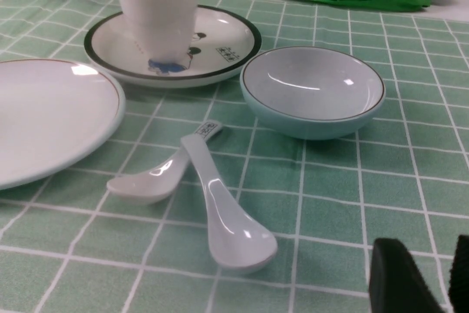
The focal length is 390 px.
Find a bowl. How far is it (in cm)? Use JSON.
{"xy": [313, 90], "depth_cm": 42.1}
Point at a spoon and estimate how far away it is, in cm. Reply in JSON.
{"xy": [242, 241], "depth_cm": 24.9}
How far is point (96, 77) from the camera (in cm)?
37.2
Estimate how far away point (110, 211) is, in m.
0.281
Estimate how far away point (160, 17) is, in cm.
37.7
